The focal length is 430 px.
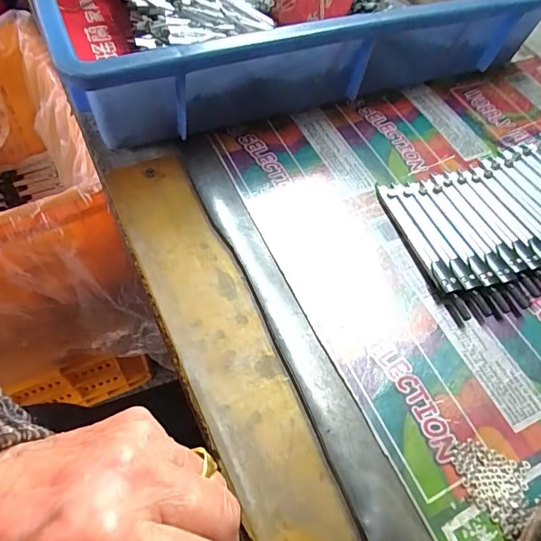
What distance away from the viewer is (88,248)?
1.612 ft

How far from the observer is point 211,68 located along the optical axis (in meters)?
0.27

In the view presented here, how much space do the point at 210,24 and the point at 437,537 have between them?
355 millimetres

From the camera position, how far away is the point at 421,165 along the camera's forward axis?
13.61 inches

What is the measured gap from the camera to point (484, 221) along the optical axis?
316 mm

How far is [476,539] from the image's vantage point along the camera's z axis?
0.21m

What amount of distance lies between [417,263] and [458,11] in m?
0.20

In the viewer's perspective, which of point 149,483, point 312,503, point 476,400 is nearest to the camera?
point 149,483

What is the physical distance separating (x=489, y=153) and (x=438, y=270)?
14.0cm

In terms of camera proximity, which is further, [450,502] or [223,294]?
[223,294]

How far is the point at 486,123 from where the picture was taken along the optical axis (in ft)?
1.25

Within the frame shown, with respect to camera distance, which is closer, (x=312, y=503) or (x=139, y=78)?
(x=312, y=503)

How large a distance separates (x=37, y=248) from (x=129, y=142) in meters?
0.20

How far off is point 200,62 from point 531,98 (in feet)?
1.06

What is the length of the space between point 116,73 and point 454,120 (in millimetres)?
282

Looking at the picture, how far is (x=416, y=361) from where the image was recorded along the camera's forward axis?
0.26 m

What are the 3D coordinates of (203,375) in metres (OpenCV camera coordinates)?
(-0.036, 0.056, 0.233)

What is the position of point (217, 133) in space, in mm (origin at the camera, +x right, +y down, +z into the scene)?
(-42, -107, 332)

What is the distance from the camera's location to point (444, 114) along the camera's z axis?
1.245ft

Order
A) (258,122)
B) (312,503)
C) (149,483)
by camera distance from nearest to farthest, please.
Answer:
(149,483) < (312,503) < (258,122)

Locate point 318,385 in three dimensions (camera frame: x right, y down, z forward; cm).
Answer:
(2.5, 6.2, 23.7)

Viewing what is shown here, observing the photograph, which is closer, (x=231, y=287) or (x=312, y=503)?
(x=312, y=503)

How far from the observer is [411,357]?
258 millimetres
